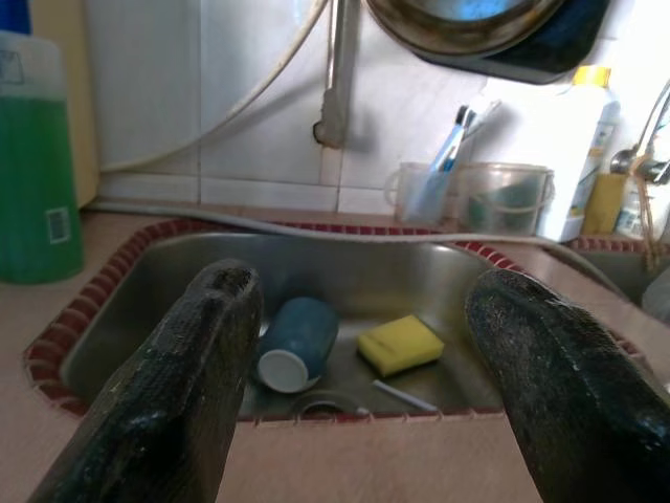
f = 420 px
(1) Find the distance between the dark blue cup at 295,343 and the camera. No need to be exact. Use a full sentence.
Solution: The depth of the dark blue cup at 295,343 is 44 cm.
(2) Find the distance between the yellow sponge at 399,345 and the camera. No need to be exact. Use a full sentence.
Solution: The depth of the yellow sponge at 399,345 is 52 cm.
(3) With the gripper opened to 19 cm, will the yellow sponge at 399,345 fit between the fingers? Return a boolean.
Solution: True
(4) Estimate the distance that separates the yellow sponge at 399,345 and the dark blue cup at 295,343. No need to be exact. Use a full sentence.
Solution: From the yellow sponge at 399,345 to the dark blue cup at 295,343 it is 15 cm.
